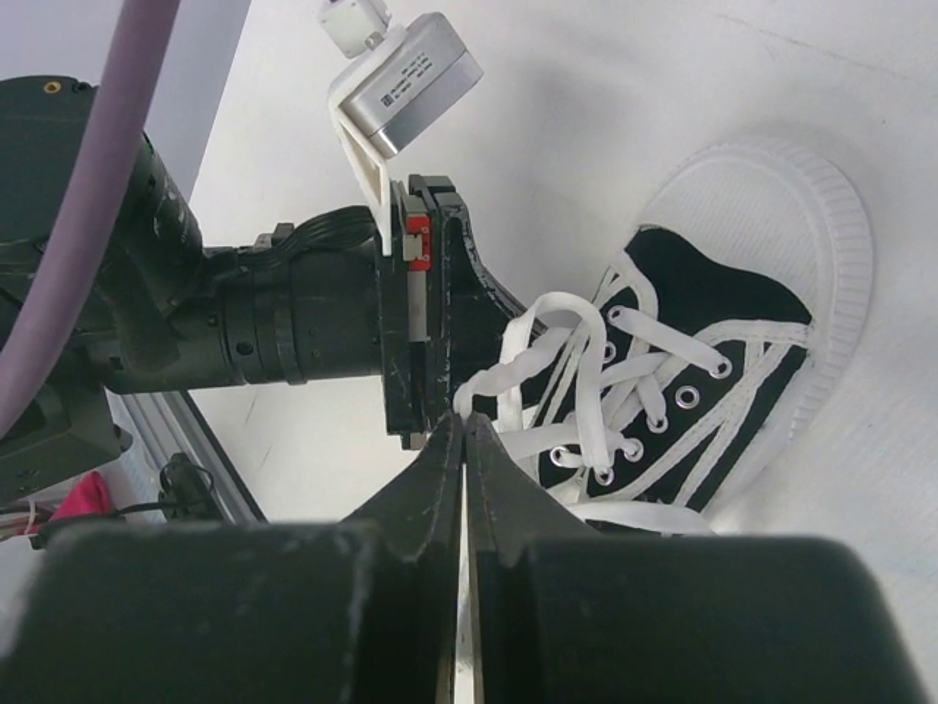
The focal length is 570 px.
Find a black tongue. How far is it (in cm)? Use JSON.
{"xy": [701, 292], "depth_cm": 21.5}
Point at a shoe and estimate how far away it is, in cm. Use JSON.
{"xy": [714, 338], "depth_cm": 20.9}
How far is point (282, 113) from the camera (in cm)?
45.9
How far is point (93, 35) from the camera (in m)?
0.499
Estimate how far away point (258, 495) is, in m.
0.484
